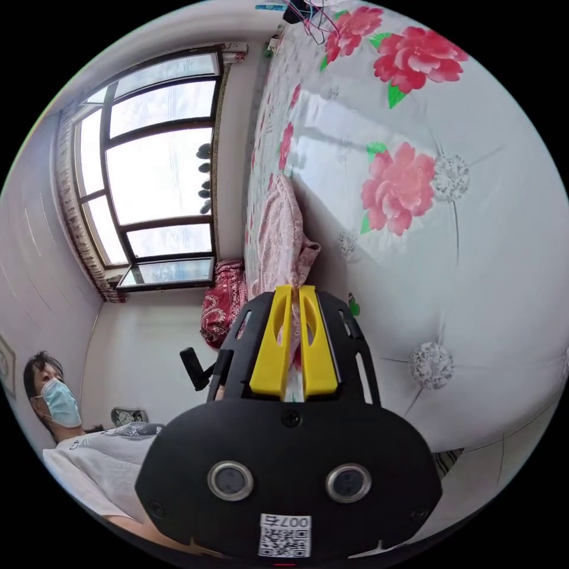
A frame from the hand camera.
Prompt: Is point (x=238, y=152) set back farther from the camera than point (x=348, y=191)?
Response: Yes.

Prompt: Judging by depth only, is point (x=172, y=385) nearer to the viewer than point (x=142, y=303)?
Response: Yes.

Prompt: Give the depth of point (x=305, y=142) relative to the camera. Roughly is fine. Tell me briefly.
Response: By my estimate, point (x=305, y=142) is 9 in from the camera.

Prompt: Estimate how far point (x=142, y=303) lies from point (x=419, y=282) in the physical scene. Roughly is fine. Tell me briefly.
Response: Straight-line distance, point (x=419, y=282) to point (x=142, y=303): 111 in.

